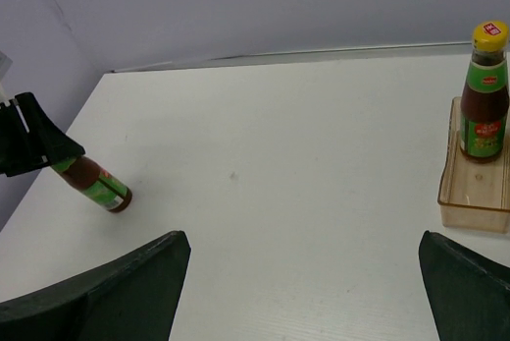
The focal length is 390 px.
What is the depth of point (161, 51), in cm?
87.8
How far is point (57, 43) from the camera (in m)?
0.87
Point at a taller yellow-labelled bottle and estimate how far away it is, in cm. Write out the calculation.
Pixel: (484, 103)
Endpoints: (464, 88), (508, 94)
Size in the image = sqrt((508 - 464)^2 + (94 - 88)^2) = 44 px
True size ≈ 4.7 cm
Depth = focal length * true size / size in the image = 390 * 4.7 / 44 = 41.7 cm
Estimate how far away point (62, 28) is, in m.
0.88
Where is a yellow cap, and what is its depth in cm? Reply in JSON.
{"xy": [491, 34], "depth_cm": 36.2}
